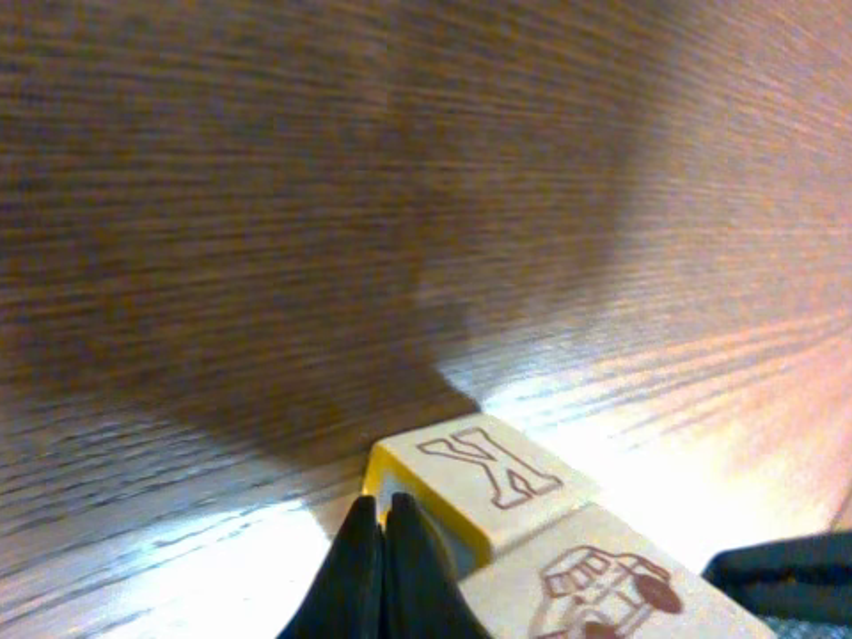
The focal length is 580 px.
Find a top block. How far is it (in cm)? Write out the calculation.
Pixel: (496, 489)
Edge pixels: (415, 429), (530, 535)
Size in pixels = sqrt((530 - 415)**2 + (535 - 429)**2) = 156 px
Actual size ~ 2.8 cm
Distance = focal length * actual size / size in pixels = 580 * 2.8 / 156 = 10.4 cm
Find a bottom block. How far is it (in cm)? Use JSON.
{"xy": [586, 584], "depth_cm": 8.4}
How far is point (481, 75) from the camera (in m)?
0.09
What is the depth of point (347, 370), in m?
0.09
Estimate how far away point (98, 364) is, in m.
0.07
